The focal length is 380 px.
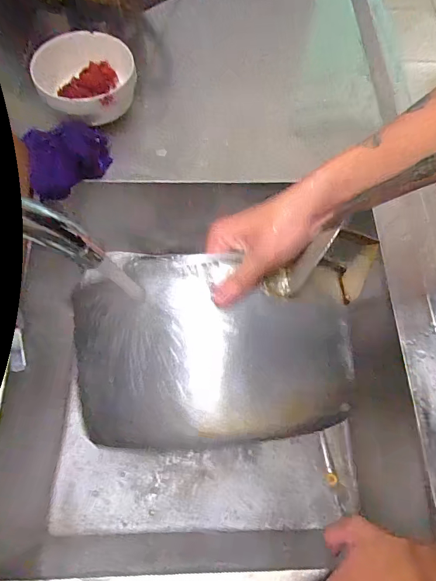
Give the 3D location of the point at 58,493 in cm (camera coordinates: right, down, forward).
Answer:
(-25.1, 32.0, 59.9)

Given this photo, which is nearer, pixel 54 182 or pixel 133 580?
pixel 133 580

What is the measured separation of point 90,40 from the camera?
580 mm

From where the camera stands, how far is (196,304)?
337 millimetres

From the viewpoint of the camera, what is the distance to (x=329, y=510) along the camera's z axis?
2.026ft

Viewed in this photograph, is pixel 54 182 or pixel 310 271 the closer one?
pixel 310 271

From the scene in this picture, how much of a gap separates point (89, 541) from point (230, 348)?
46.8 cm

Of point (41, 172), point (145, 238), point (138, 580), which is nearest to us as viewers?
point (138, 580)

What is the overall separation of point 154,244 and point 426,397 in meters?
0.549

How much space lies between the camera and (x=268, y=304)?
34.6 centimetres

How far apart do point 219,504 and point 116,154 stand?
23.12 inches

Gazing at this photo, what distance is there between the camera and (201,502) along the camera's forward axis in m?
0.628

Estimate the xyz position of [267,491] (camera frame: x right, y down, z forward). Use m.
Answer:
(0.083, 0.339, 0.641)

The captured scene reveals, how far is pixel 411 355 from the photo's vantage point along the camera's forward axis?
487 millimetres

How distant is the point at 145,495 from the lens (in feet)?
2.054

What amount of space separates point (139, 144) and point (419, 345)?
500 mm

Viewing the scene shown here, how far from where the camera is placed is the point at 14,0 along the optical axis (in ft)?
2.388

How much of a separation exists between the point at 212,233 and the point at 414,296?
45.5cm

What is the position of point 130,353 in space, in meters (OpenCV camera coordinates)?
(-0.080, 0.058, 0.347)

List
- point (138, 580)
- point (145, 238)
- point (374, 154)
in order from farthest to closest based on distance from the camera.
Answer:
point (145, 238), point (138, 580), point (374, 154)

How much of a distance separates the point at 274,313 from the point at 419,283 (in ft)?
1.339

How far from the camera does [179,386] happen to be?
32.7 centimetres

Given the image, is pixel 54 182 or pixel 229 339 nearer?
pixel 229 339
